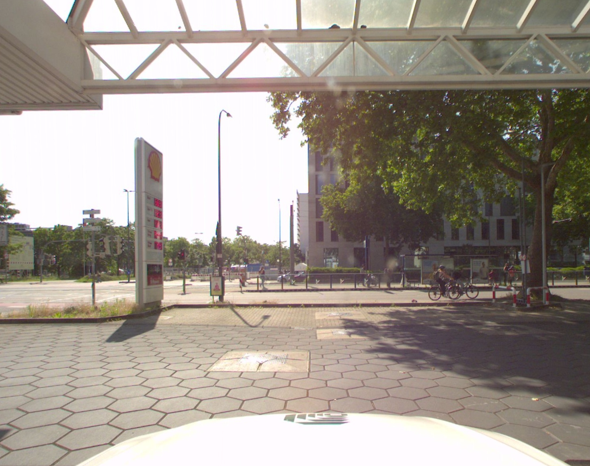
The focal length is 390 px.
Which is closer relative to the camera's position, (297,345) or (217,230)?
(297,345)

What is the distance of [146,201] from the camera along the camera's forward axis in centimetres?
1430

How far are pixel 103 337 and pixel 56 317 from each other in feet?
17.5

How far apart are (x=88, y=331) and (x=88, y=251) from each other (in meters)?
78.2

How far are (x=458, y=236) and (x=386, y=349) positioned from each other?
6192cm

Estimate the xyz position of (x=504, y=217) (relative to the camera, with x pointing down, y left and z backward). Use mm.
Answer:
(-2406, -34656, -63181)

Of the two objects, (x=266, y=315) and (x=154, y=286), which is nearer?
(x=266, y=315)

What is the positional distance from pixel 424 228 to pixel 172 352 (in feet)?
157

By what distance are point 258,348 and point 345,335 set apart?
91.1 inches

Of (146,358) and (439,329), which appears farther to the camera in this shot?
(439,329)

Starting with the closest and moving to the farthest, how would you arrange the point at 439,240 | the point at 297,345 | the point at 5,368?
the point at 5,368, the point at 297,345, the point at 439,240

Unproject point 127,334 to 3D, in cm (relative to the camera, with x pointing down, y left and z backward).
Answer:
(237, 391, -913)

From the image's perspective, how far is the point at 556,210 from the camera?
48.5 m

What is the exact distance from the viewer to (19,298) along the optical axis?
2591 centimetres

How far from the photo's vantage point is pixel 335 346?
7759mm

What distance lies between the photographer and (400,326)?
1021 centimetres

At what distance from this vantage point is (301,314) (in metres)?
12.7

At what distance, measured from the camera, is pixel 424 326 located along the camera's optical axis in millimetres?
10033

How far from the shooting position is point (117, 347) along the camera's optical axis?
7502 millimetres

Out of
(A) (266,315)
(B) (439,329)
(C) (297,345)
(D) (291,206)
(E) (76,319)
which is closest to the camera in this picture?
(C) (297,345)

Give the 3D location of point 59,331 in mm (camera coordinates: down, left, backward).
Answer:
(2483, 5971, -10001)

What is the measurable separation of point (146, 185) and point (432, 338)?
36.2ft

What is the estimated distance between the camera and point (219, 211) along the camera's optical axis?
18.7m
